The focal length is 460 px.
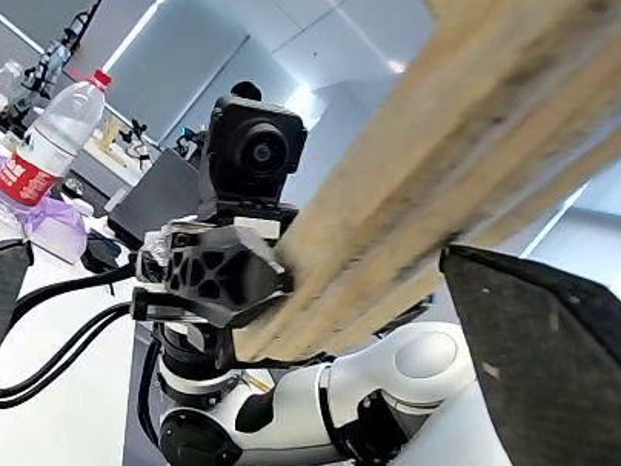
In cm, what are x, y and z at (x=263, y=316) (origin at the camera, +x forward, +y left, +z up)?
(14.0, 1.4, -2.5)

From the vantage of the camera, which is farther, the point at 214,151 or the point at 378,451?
the point at 378,451

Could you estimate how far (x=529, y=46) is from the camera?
7.7 cm

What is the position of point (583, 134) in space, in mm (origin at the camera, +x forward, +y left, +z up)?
(88, -47, 17)

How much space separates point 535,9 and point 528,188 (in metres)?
0.033

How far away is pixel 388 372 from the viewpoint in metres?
0.373

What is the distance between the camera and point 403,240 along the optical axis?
10.3 centimetres

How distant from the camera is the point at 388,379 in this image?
14.64 inches

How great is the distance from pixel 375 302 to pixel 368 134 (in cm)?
4.6

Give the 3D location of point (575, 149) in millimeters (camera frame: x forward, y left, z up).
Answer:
(90, -47, 15)

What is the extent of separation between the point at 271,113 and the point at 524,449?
0.198 metres

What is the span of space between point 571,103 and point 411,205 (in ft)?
0.101

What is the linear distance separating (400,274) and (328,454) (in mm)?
324

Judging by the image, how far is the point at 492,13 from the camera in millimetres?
79

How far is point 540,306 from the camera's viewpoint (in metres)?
0.071

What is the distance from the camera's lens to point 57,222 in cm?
80.4

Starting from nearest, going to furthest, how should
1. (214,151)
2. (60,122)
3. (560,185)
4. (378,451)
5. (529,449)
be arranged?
(529,449)
(560,185)
(214,151)
(378,451)
(60,122)

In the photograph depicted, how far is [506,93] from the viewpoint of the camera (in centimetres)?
8.3

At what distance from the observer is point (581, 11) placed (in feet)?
0.239

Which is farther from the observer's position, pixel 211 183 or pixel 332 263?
pixel 211 183

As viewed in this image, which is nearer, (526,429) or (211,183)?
(526,429)

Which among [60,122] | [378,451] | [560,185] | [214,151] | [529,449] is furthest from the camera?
[60,122]
